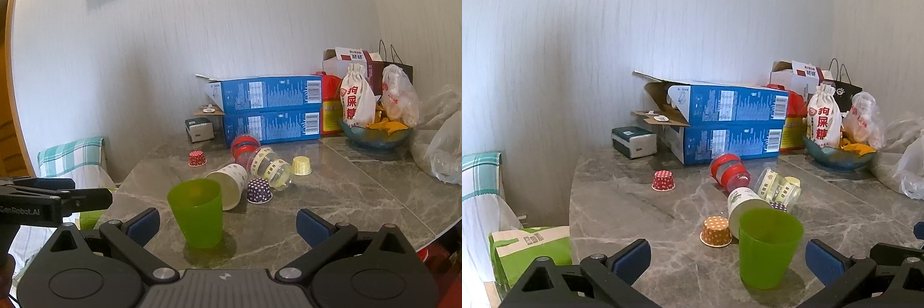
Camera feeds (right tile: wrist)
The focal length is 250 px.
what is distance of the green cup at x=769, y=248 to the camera Its depth is about 25.2 cm.
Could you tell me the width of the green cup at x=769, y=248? roughly 6.5 cm
